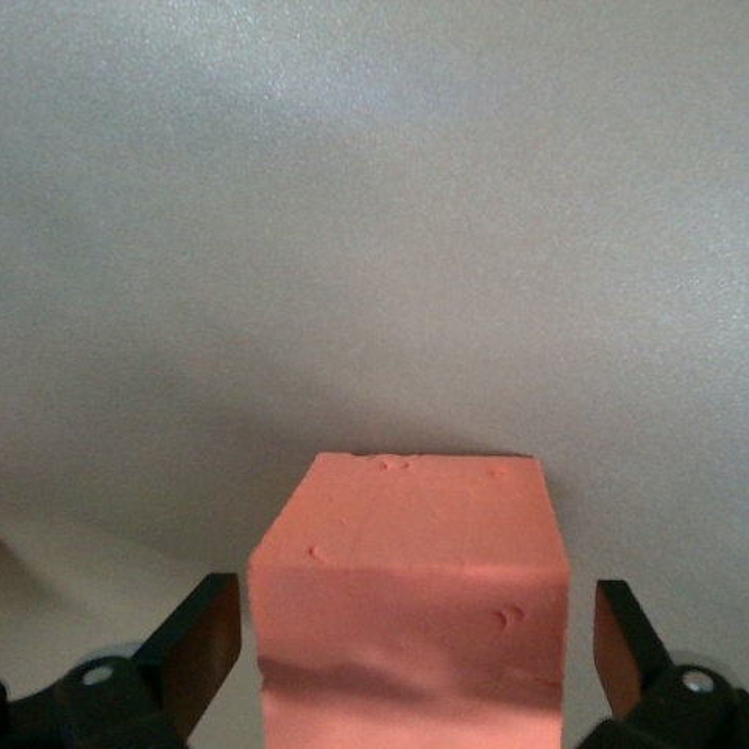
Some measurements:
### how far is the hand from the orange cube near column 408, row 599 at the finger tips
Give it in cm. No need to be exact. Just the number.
5

